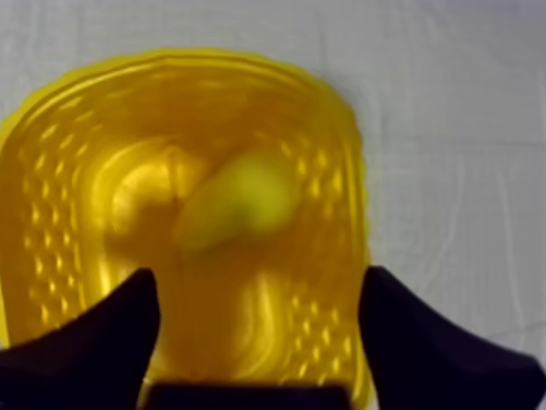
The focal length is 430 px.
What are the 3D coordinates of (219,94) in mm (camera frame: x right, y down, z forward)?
(-27, -57, 211)

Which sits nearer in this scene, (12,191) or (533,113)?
(12,191)

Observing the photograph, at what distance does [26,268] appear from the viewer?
0.186 m

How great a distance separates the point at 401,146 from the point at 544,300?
21.6 cm

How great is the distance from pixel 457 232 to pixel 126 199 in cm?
25.3

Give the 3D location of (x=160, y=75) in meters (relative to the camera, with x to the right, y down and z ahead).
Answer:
(-0.053, -0.061, 0.190)

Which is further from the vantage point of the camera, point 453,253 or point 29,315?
point 453,253

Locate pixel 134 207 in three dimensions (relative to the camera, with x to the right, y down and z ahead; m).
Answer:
(-0.090, 0.002, 0.266)

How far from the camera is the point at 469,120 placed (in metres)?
0.327

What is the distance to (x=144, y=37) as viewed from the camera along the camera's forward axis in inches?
10.95

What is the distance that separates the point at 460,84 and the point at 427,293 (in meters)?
0.178

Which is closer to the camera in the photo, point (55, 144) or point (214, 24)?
point (55, 144)

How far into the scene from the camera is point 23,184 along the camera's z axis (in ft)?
0.593

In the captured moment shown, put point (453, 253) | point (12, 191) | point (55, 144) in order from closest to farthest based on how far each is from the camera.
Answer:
point (12, 191) < point (55, 144) < point (453, 253)

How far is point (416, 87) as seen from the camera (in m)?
0.318

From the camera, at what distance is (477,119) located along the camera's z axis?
32.9 cm

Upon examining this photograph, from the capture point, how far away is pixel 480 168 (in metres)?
0.328

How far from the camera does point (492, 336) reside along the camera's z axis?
329mm

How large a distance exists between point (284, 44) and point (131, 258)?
18.7cm

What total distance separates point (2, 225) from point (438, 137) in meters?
0.307

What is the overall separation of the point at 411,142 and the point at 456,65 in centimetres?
8.7

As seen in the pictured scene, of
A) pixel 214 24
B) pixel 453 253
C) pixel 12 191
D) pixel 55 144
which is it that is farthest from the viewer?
pixel 453 253

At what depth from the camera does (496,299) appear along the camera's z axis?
1.082 ft
